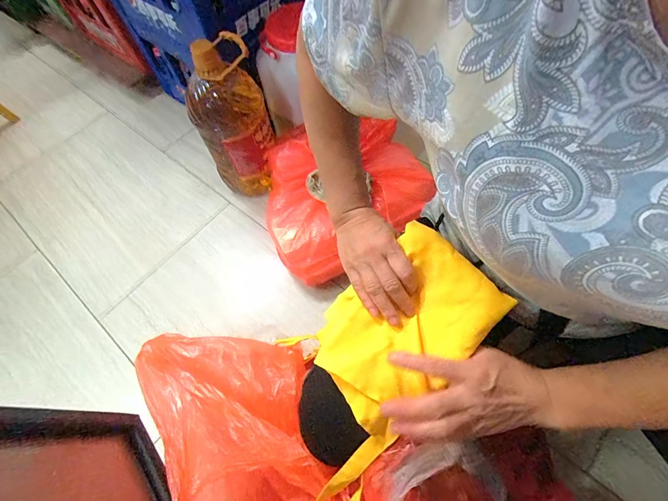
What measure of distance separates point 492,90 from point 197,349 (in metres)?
0.521

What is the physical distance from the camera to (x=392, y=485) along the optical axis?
1.191ft

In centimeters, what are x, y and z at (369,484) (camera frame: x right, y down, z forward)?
(3.9, 26.1, 37.5)

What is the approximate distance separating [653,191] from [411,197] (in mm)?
563

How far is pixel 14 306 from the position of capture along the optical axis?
80.2cm

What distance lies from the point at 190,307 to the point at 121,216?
33.8 cm

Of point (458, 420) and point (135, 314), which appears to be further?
point (135, 314)

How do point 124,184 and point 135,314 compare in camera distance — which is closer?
point 135,314

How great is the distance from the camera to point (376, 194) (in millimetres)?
696

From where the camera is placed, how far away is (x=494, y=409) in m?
0.319

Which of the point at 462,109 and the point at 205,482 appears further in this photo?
the point at 205,482

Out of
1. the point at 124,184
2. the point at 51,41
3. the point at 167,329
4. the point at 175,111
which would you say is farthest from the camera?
the point at 51,41

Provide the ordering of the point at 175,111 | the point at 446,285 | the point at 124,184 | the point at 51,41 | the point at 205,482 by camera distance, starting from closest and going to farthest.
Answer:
the point at 446,285 → the point at 205,482 → the point at 124,184 → the point at 175,111 → the point at 51,41

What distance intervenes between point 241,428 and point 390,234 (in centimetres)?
32.4

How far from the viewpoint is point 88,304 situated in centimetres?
80.2

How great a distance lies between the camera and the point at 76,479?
16.53 inches

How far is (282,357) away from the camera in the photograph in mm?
531

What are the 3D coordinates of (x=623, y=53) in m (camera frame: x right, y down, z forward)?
(0.130, -0.088, 0.150)

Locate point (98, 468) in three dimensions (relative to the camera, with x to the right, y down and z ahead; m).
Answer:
(-0.300, 0.278, 0.428)

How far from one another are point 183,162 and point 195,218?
231 millimetres

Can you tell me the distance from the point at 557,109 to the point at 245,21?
2.562ft

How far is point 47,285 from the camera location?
0.825 m

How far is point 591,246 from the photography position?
0.202 meters
